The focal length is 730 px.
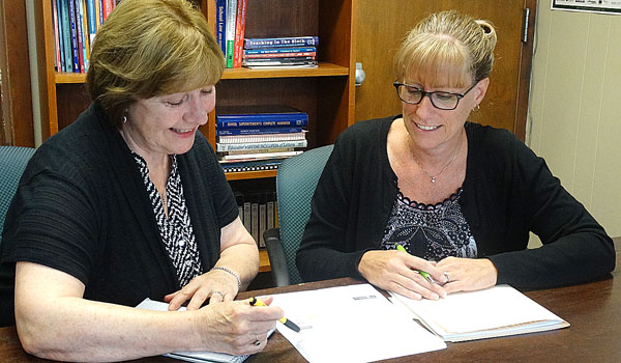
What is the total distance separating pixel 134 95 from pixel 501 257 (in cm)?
89

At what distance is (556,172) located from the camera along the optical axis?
326 cm

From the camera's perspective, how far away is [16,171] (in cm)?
176

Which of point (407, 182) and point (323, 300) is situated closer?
point (323, 300)

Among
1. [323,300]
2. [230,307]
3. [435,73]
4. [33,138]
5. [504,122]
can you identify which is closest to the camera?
[230,307]

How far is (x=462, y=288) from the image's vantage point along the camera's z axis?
154 cm

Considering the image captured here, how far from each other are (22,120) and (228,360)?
1.89m

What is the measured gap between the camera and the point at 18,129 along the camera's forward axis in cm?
276

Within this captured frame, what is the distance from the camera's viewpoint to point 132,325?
1229 millimetres

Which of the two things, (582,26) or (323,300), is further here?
(582,26)

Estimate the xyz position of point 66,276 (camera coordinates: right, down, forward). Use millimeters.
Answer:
(-443, 172, 1316)

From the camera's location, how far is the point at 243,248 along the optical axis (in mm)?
1774

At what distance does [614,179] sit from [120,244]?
2.14 meters

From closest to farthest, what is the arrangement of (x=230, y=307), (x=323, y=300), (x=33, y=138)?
(x=230, y=307) → (x=323, y=300) → (x=33, y=138)

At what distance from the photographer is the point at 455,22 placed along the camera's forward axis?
1823 mm

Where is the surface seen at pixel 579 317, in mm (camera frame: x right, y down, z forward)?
(539, 273, 1454)

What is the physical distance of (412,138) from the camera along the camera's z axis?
1879 mm

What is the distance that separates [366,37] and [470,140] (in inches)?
51.4

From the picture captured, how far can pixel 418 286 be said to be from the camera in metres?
1.52

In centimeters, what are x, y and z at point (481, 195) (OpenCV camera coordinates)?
(45, 4, 189)

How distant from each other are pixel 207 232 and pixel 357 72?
4.97ft

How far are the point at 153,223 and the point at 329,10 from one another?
1.67 metres

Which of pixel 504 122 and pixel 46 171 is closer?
pixel 46 171
